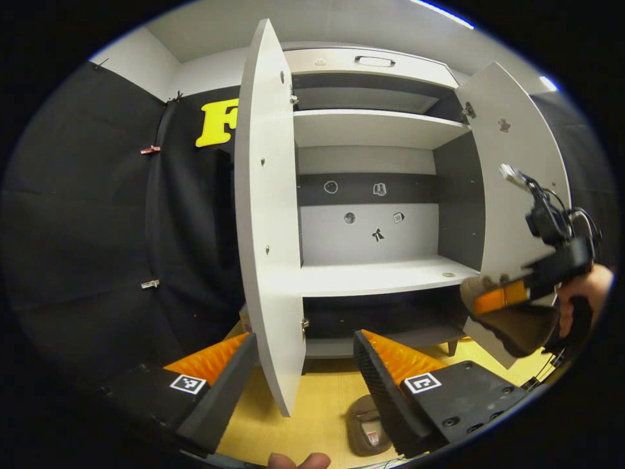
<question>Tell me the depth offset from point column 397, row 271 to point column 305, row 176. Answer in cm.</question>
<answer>13.2 centimeters</answer>
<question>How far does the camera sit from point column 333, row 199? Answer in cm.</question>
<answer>65.6 centimeters</answer>
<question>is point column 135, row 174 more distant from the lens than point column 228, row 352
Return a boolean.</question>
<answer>True</answer>
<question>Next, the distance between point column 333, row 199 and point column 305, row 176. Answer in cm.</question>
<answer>12.3 centimeters</answer>
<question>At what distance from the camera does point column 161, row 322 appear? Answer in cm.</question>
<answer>71.5 centimeters</answer>
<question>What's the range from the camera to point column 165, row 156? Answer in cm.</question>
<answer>75.8 centimeters</answer>
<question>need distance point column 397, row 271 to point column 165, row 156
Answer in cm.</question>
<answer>110.7 centimeters</answer>
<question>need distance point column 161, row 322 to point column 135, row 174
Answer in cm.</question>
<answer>78.6 centimeters</answer>
